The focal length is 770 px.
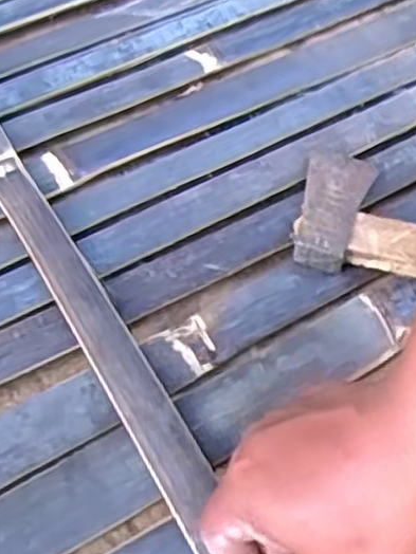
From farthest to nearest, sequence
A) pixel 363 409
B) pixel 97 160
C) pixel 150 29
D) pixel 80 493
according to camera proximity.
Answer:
pixel 150 29, pixel 97 160, pixel 80 493, pixel 363 409

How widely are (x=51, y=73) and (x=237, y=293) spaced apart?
23.2 centimetres

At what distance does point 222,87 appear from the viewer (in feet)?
1.907

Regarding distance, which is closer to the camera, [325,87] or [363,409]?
[363,409]

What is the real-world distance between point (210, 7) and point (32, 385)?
34.1cm

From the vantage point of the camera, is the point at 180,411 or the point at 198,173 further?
the point at 198,173

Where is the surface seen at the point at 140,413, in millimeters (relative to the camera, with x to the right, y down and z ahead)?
(-37, 74, 432)

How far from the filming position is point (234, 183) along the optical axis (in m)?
0.528

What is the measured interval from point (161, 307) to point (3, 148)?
0.520ft

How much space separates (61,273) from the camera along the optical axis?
1.561 feet

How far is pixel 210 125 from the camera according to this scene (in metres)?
0.562

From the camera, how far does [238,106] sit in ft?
1.879

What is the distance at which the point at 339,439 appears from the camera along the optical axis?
329 mm

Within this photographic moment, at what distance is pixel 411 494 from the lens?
0.310 metres

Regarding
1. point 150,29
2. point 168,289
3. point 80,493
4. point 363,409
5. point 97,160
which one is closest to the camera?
point 363,409

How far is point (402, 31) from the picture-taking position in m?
0.623

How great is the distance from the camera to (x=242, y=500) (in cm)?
34.0

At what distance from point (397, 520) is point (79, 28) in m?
0.458

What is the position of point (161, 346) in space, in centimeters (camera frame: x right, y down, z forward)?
(-2.8, 4.1, 47.0)

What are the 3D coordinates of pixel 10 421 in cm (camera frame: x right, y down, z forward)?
(-11.2, 8.1, 44.5)

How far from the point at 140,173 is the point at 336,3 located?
0.800 ft

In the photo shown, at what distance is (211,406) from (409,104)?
28.3 cm

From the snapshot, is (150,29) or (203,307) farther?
(150,29)
